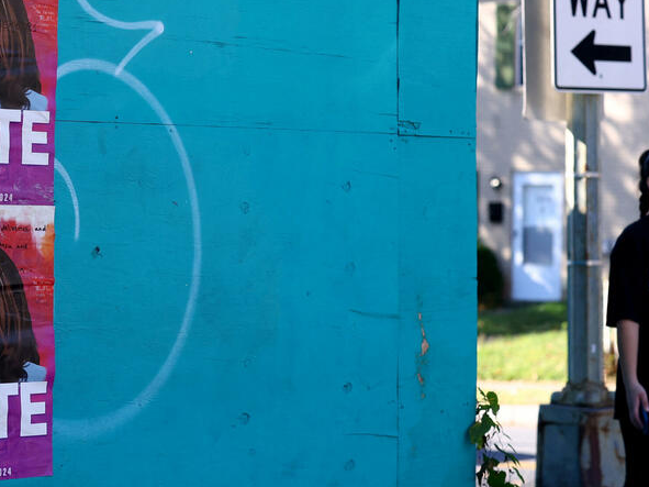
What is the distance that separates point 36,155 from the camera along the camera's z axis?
404 centimetres

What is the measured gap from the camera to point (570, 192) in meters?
7.95

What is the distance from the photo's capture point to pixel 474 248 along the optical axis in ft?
16.3

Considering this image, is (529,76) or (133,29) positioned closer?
(133,29)

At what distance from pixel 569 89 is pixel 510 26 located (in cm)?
2030

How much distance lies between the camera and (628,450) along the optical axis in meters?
6.05

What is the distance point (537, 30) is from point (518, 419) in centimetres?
723

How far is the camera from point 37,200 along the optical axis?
404 cm

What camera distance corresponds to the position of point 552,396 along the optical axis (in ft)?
26.3

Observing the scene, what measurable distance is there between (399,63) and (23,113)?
143 cm

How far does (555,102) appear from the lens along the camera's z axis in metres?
8.14

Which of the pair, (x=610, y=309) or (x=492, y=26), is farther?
(x=492, y=26)

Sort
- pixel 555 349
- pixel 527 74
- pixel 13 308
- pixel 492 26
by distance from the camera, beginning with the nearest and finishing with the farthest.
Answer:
pixel 13 308 < pixel 527 74 < pixel 555 349 < pixel 492 26

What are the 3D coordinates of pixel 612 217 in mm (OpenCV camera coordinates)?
(5576, -505, 26916)

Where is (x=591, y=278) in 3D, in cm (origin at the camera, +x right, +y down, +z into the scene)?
(151, 20, 784)

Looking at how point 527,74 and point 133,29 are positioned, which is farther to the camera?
point 527,74

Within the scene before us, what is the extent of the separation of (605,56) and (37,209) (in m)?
4.45

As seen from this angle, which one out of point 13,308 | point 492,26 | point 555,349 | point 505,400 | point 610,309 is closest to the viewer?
point 13,308

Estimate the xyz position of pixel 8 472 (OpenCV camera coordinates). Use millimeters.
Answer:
(-936, 676, 3977)

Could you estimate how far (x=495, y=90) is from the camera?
1091 inches

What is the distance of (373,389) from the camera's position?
4.74m

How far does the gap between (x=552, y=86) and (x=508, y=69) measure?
65.9 feet

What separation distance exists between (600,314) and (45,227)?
4.42 meters
